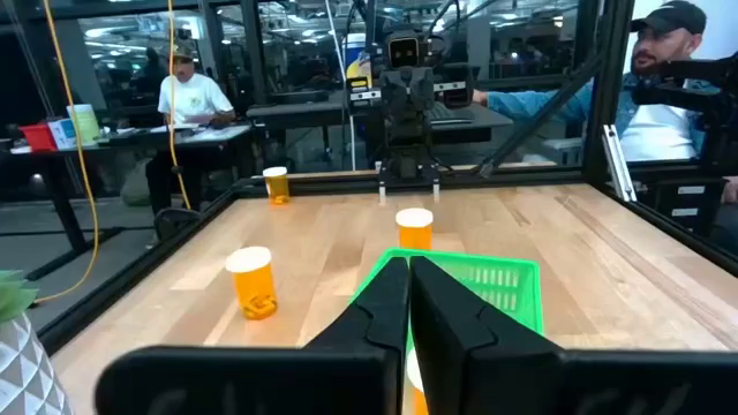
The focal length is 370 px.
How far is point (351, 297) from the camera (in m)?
0.420
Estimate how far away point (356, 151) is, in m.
1.104
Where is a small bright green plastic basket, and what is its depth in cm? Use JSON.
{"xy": [501, 278], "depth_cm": 36.7}
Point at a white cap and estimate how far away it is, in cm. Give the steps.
Position in the image: (247, 259)
Edge pixels: (225, 265), (270, 254)
Size in pixels = √((270 − 225)² + (265 − 254)²) = 46 px
True size ≈ 4.6 cm
Distance = focal length × true size ÷ size in pixels = 370 × 4.6 ÷ 46 = 37.0 cm
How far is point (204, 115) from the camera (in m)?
2.256
